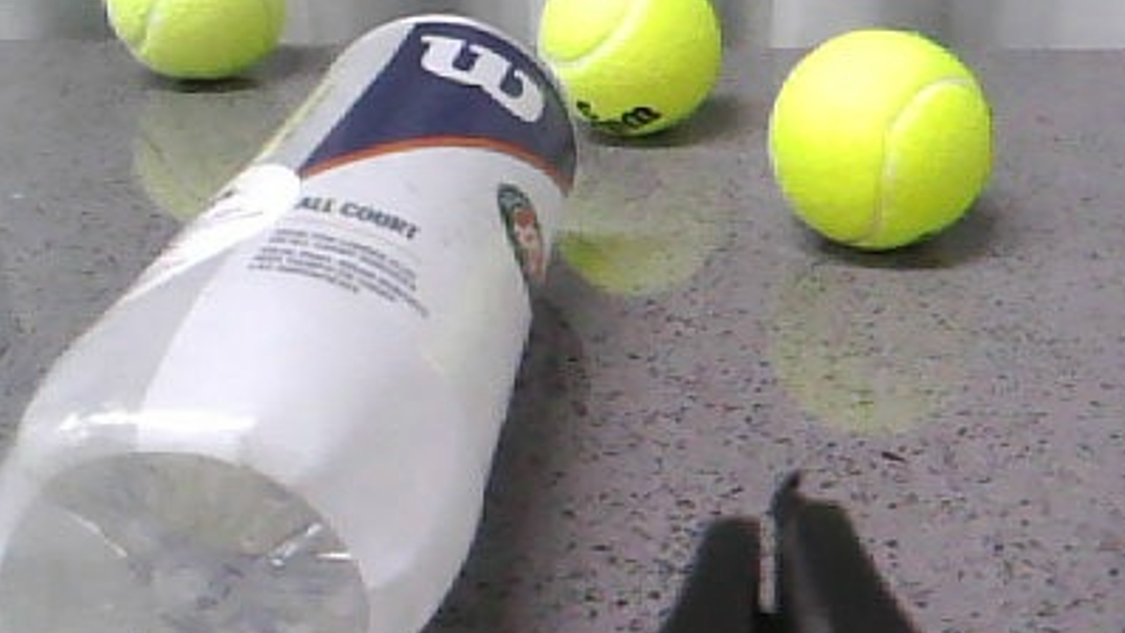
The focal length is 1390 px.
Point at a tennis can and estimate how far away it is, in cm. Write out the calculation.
Position in the image: (312, 382)
Edges: (140, 281), (482, 512)
Apparent span = √((482 − 140)² + (512 − 281)²) = 413 px
Physical span ≈ 7.1 cm
Depth = focal length × physical span / apparent span = 1390 × 7.1 / 413 = 23.9 cm
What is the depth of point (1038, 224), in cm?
45.8
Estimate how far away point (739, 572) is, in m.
0.101
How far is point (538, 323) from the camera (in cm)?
38.3
